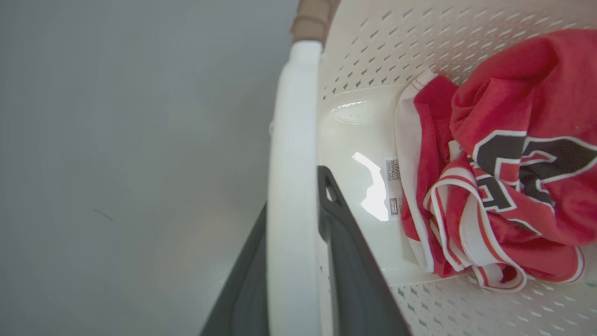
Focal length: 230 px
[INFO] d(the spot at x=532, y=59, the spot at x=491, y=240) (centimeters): 11.5
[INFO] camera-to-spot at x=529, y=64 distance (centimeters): 12.3
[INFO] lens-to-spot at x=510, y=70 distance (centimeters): 12.9
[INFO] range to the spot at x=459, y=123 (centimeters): 15.4
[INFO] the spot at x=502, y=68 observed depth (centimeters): 13.1
